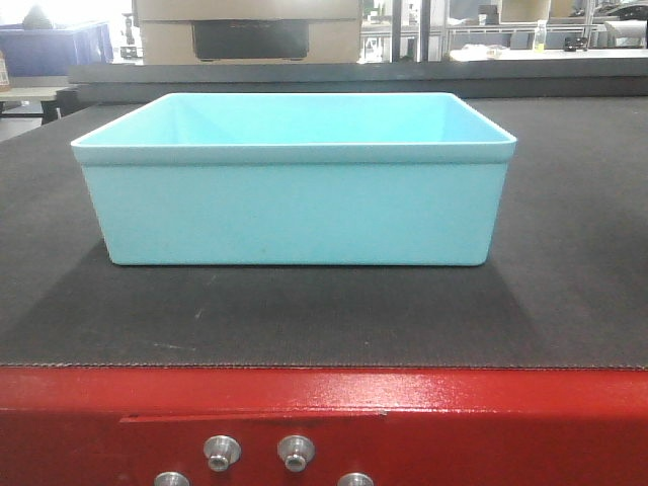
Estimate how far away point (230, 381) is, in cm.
28.0
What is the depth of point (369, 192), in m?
0.37
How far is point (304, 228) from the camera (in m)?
0.38
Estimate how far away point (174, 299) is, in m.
0.36
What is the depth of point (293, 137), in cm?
58.0
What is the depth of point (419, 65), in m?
1.07
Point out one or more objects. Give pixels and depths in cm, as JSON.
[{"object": "blue partition screen", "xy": [25, 52], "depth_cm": 177.0}, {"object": "beige machine with black panel", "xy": [171, 31], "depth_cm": 109.4}, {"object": "dark conveyor belt", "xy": [565, 264], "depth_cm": 39.4}]
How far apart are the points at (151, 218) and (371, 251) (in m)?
0.17
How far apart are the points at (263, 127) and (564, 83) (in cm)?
77.8
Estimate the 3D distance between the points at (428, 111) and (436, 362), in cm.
36.0
